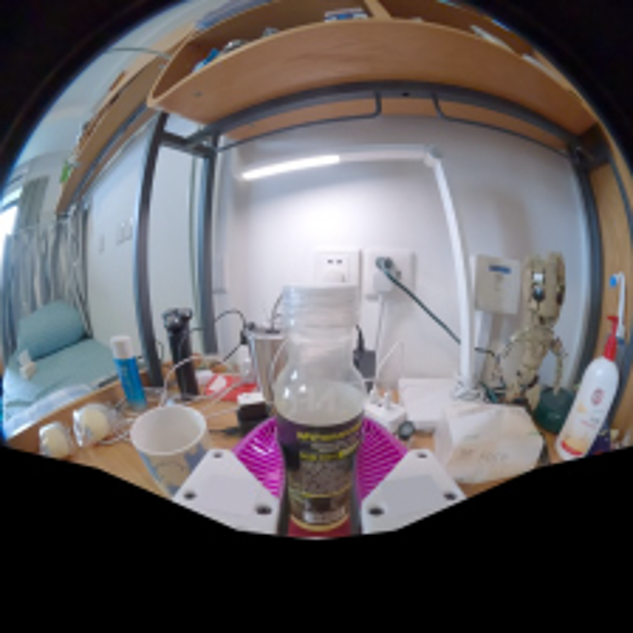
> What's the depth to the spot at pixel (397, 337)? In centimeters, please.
approximately 42.5 centimeters
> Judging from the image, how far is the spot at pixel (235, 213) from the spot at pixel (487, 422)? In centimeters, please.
approximately 57.5 centimeters
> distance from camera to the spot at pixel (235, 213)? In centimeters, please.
approximately 49.0 centimeters
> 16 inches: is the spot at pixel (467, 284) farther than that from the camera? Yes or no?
no
